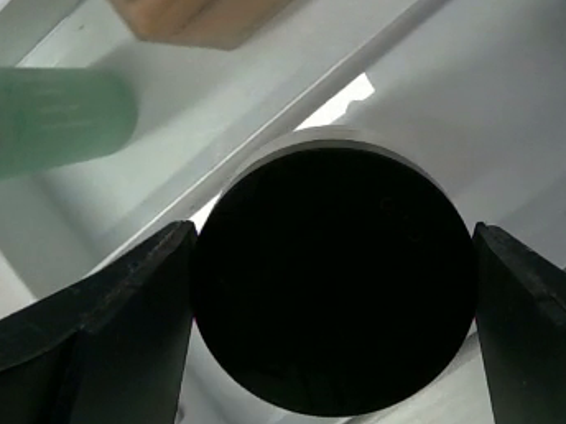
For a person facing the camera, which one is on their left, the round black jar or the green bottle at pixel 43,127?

the round black jar

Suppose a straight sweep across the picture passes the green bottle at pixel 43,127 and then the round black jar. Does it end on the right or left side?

right

